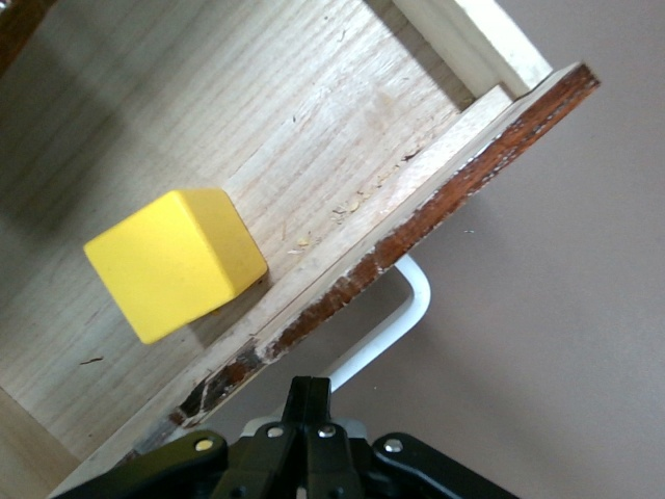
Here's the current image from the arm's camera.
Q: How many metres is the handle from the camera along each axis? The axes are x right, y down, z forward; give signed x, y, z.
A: (0.035, 0.034, 0.218)
